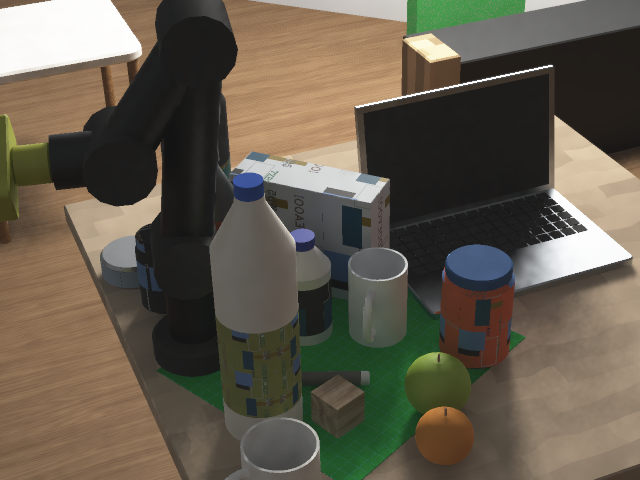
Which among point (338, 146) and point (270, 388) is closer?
point (270, 388)

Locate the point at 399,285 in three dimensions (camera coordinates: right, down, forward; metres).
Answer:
(0.094, 0.054, 1.363)

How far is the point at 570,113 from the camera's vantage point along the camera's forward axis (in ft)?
10.19

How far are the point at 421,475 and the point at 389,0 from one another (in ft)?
9.96

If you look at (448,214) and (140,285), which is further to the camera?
(448,214)

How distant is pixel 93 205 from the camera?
170.0cm

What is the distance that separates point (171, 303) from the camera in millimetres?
1337

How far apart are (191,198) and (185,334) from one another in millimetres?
186

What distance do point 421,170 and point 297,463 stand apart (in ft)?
1.73

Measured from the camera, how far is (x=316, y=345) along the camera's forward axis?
1.41 meters

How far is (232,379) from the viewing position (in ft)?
4.02

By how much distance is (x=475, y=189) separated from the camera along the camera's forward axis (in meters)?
1.63

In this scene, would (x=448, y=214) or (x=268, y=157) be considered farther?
(x=448, y=214)

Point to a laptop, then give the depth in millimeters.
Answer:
(479, 183), 1631 millimeters

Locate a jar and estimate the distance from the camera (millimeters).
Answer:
[477, 305], 1305 millimeters

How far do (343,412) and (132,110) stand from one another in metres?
0.40

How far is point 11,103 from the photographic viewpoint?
141.81 inches

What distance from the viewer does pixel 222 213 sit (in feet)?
4.65

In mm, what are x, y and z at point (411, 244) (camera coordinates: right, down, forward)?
(124, 6, 1566)
